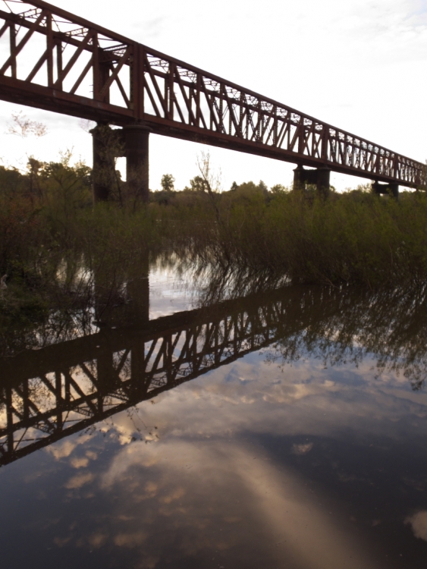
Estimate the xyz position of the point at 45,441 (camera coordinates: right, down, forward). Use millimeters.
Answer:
(-1509, 1411, 4262)

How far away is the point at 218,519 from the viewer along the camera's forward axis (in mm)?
3221

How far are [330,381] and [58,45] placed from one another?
67.5 ft

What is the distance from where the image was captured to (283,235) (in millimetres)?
13359

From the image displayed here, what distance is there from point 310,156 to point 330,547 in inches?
1517

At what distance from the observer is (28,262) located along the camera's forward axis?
852 centimetres

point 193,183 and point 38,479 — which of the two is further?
point 193,183

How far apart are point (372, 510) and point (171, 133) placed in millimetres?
25768

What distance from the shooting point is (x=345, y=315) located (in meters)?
9.23

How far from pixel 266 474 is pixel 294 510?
0.48 meters

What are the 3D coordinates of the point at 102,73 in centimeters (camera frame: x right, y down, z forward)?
(-535, -1020, 2295)

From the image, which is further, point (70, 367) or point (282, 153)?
point (282, 153)

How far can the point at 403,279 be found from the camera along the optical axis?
38.7 ft

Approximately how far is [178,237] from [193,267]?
2548 millimetres

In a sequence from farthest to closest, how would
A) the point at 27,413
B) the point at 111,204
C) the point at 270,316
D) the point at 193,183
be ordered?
1. the point at 111,204
2. the point at 193,183
3. the point at 270,316
4. the point at 27,413

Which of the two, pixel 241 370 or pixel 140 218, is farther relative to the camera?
pixel 140 218

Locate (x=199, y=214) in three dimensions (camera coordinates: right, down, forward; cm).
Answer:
(-48, -244, 1656)

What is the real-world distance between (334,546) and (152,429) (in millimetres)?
2036

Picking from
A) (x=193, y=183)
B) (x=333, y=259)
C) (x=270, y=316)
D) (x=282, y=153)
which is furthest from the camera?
(x=282, y=153)

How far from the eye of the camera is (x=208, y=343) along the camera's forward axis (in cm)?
739

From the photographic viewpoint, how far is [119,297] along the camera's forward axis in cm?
944

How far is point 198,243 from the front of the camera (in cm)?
1709

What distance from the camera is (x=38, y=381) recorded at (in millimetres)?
5594
